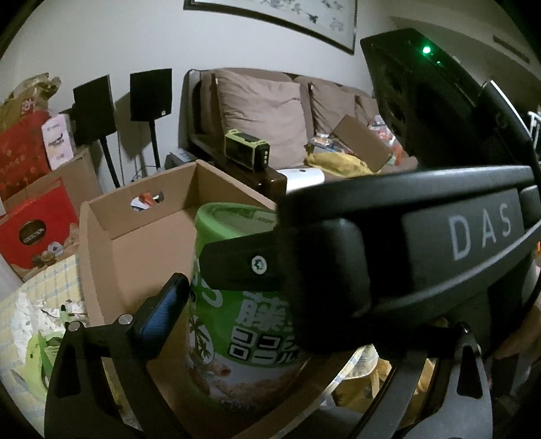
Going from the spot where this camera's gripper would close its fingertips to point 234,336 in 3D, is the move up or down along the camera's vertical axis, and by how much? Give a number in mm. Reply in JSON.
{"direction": "down", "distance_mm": 20}

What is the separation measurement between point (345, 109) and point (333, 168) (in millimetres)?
691

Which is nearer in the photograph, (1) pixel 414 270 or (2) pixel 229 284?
(1) pixel 414 270

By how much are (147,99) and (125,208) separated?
63.2 centimetres

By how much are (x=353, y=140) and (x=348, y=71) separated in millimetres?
1237

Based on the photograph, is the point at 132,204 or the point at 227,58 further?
the point at 227,58

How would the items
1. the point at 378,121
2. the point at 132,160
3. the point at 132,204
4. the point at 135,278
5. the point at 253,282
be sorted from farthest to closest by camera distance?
the point at 378,121
the point at 132,160
the point at 132,204
the point at 135,278
the point at 253,282

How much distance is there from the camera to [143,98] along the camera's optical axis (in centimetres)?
63.6

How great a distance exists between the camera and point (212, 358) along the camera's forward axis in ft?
0.302

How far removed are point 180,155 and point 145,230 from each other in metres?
0.699

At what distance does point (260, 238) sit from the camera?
0.209ft

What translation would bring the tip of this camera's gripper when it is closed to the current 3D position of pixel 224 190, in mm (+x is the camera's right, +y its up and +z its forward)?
(-69, 77, 189)

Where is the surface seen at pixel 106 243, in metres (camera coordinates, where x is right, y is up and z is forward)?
(-0.265, -0.043, 0.263)

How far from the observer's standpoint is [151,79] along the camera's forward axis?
593 mm

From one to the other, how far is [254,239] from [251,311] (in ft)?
0.118

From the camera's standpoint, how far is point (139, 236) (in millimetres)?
316

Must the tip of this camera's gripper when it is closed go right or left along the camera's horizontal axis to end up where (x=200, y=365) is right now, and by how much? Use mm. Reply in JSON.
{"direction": "left", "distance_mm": 42}

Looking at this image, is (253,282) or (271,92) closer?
(253,282)

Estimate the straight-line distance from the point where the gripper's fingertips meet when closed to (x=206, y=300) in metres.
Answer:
0.051

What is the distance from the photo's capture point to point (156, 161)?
0.879 metres

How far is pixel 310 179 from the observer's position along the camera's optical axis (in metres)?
0.722

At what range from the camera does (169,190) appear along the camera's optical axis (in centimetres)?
34.6

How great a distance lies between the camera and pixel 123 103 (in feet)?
2.274

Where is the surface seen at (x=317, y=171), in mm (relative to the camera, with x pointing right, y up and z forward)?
(181, 172, 752)

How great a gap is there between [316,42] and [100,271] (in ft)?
6.119

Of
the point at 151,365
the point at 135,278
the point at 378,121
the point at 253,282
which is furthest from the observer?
the point at 378,121

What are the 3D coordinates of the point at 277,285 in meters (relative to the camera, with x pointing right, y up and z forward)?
(0.002, -0.021, 0.062)
